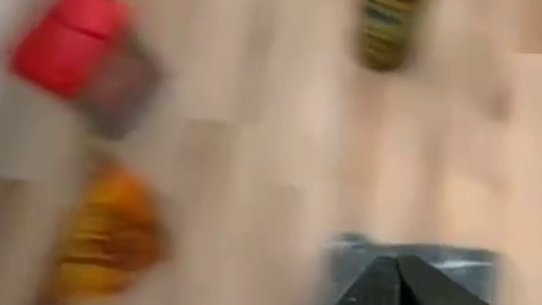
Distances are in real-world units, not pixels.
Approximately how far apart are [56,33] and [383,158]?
0.207 m

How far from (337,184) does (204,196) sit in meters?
0.089

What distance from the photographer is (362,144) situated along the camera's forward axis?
345 millimetres

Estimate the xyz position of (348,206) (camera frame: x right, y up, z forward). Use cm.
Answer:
(5.2, -3.6, 33.3)

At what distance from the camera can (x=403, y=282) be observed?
0.087 m

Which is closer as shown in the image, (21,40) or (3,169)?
(21,40)

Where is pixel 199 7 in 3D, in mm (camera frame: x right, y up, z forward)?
(-50, 106, 396)

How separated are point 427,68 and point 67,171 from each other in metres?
0.258

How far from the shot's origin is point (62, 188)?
364mm

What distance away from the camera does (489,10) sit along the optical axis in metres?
0.363

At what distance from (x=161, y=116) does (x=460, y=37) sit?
0.219 meters

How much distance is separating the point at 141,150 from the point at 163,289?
96mm

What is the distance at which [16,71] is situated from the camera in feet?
0.998

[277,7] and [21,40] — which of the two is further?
[277,7]

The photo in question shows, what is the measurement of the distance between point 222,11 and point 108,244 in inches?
7.68

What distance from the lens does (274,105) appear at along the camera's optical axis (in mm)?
363

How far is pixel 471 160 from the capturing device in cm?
33.1

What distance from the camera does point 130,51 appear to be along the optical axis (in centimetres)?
32.3

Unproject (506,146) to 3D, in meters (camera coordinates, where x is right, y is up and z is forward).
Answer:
(0.160, 0.005, 0.330)

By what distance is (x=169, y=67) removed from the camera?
15.09 inches
